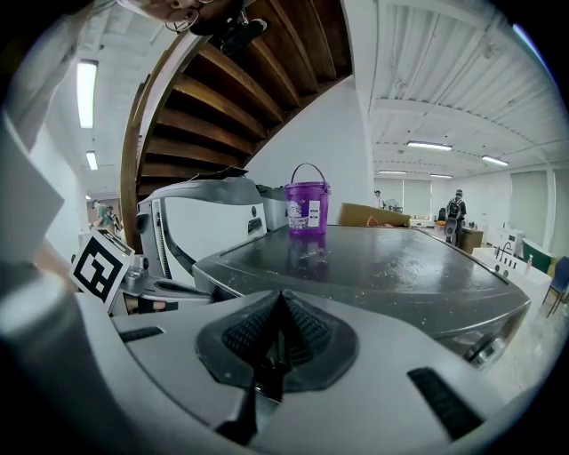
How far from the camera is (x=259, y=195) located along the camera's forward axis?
29.27 inches

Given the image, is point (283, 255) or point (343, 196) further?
point (343, 196)

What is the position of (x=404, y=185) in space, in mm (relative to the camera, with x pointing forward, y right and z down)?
(4494, 5139, -1717)

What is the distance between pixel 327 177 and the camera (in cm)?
139.0

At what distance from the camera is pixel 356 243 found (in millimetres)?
333

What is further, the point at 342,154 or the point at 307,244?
the point at 342,154

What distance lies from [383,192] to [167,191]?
6.570 m

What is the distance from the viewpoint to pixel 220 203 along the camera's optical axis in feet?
1.507

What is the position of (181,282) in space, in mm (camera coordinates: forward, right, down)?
(452, -428, 236)

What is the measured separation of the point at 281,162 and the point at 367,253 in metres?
1.529

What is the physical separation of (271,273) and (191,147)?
1.538m

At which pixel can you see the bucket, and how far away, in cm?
(307, 210), 42.1 cm

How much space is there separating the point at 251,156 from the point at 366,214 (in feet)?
5.051

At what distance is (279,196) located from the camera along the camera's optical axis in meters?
1.171

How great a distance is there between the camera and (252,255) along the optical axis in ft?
0.928

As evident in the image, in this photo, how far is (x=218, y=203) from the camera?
45.5cm

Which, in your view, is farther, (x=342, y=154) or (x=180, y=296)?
(x=342, y=154)

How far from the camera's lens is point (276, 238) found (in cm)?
41.1
